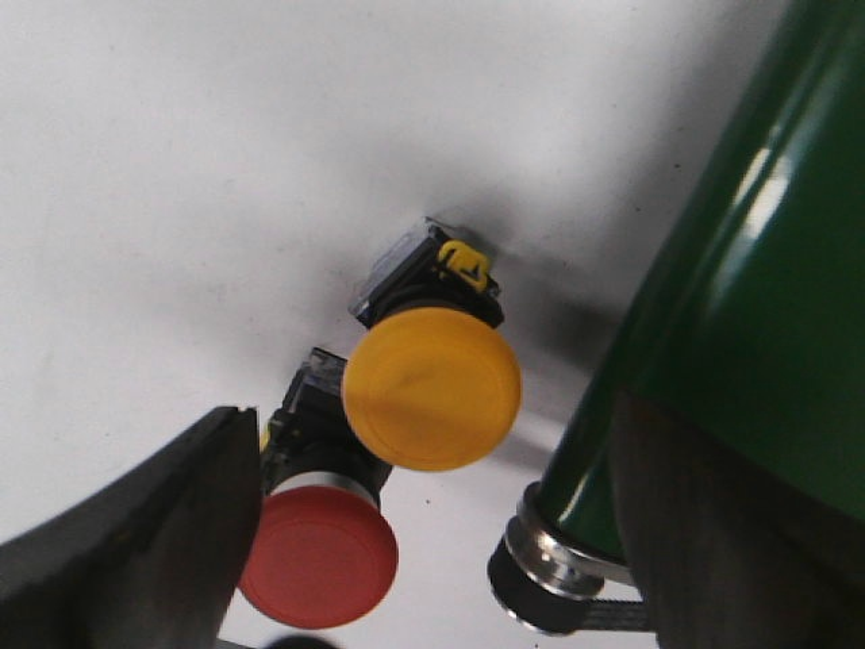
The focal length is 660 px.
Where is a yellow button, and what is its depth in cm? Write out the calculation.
Location: (430, 379)
Endpoints: (343, 388), (519, 388)
Apparent size = 519 - 343 = 176 px
True size ≈ 3.8 cm
Distance = focal length · true size / apparent size = 660 · 3.8 / 176 = 14.2 cm
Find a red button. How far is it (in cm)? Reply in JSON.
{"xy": [319, 568], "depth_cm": 15.3}
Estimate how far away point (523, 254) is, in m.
0.210
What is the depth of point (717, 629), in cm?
8.3
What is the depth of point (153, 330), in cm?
21.4
